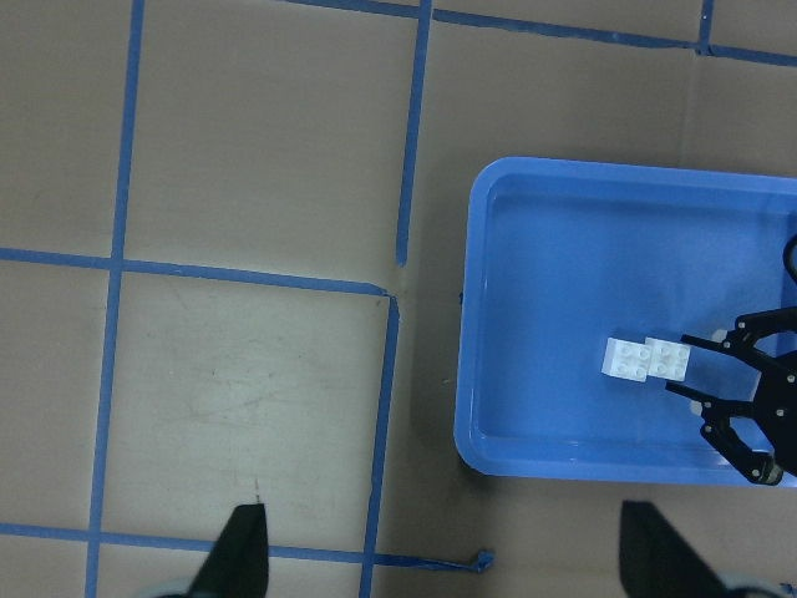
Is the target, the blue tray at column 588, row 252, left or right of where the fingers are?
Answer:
right
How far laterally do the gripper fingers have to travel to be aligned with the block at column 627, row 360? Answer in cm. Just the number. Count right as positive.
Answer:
+18.1
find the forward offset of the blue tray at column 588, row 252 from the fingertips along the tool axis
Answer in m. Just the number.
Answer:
0.357
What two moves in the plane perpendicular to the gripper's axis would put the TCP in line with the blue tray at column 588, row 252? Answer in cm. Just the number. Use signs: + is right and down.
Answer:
+15.2, -6.3
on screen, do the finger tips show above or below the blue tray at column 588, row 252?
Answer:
below
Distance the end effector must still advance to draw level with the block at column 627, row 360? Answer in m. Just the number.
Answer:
0.333
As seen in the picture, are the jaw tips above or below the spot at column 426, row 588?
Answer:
above
